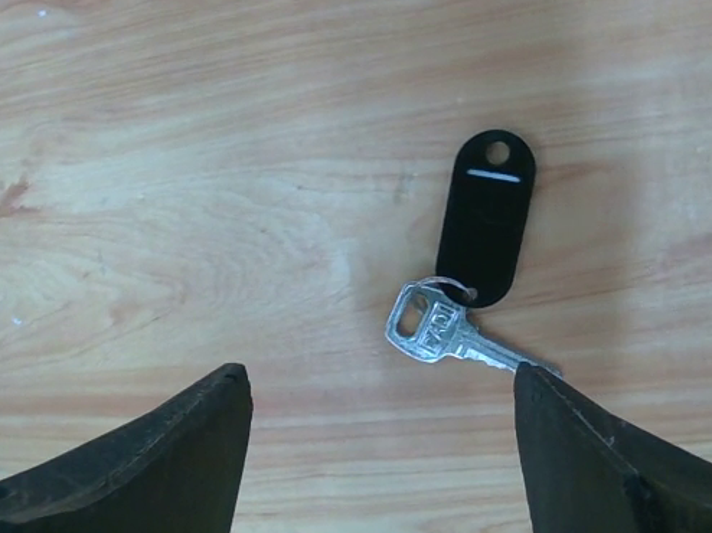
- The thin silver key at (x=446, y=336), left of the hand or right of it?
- I'd say right.
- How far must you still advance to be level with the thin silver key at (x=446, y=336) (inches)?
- Roughly 1.1 inches.
